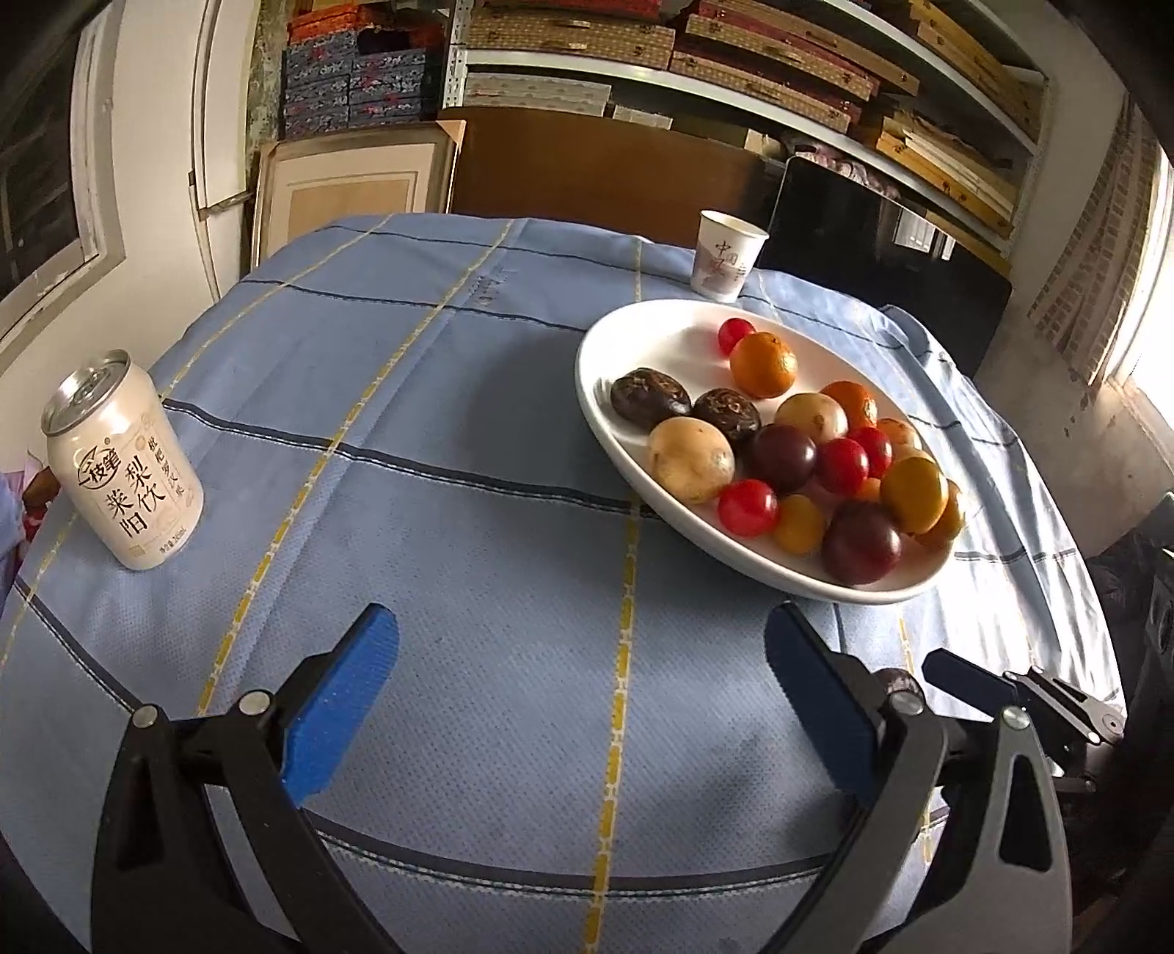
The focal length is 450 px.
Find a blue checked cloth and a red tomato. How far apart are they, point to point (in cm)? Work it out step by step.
Blue checked cloth: pixel (373, 409), depth ≈ 23.6 cm
Red tomato: pixel (748, 505), depth ≈ 18.9 cm
Difference in the image plane ≈ 19.9 cm
Depth difference = 23.6 - 18.9 = 4.7 cm
Total distance = √(difference in the image plane² + depth difference²) = √(19.9² + 4.7²) = 20.4 cm
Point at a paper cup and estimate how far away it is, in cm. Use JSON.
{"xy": [727, 243], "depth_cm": 37.9}
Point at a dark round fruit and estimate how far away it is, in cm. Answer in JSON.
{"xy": [780, 455], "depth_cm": 20.8}
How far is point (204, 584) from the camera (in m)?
0.147
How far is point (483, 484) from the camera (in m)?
0.213
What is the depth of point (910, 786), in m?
0.042
